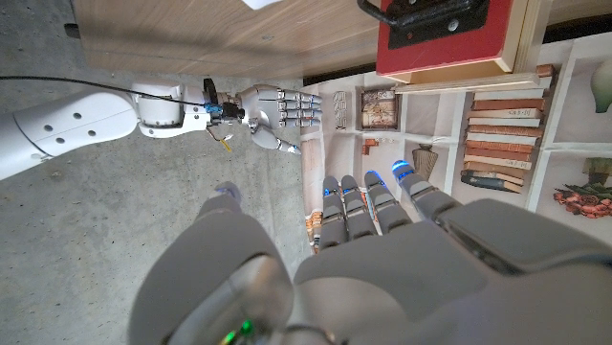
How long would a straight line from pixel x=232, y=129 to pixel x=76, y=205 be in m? 0.533
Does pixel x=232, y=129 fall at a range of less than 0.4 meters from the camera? nope
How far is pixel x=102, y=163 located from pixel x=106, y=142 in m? 0.060
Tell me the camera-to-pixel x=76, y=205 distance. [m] 0.620
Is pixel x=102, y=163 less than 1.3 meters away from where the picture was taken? yep
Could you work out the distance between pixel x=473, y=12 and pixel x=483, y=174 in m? 0.491
